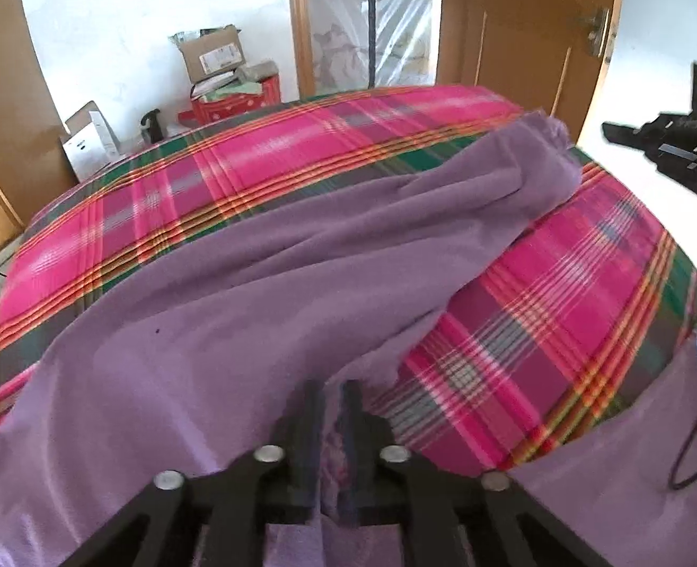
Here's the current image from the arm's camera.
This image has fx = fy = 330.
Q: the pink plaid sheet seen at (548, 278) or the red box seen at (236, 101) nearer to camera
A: pink plaid sheet
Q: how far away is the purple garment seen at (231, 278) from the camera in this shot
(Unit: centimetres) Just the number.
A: 17.0
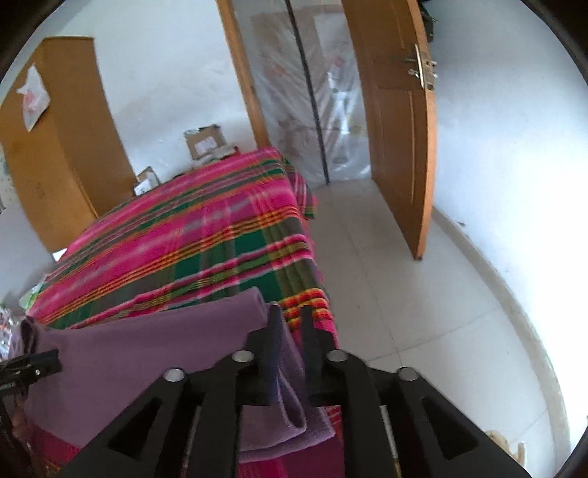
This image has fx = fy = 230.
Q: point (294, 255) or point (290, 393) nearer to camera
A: point (290, 393)
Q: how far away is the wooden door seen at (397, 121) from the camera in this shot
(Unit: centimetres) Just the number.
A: 89.8
